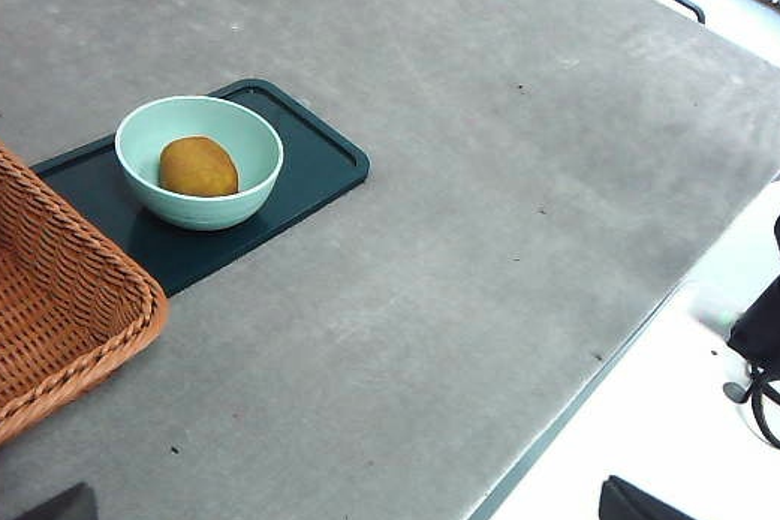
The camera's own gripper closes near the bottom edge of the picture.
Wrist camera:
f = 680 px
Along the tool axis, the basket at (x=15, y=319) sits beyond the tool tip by 31.1 cm.
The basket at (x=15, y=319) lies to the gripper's left.
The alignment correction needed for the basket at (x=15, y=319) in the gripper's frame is 21.7 cm left and 7.4 cm down.
